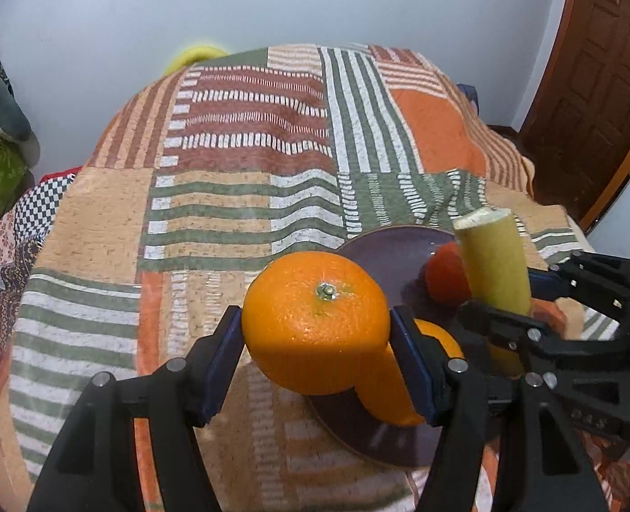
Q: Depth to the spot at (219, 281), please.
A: 215 mm
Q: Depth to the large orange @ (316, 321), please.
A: 93 mm
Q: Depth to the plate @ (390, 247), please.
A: 223 mm
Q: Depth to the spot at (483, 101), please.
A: 1358 mm
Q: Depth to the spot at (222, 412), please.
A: 162 mm
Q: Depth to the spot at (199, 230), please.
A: 225 mm
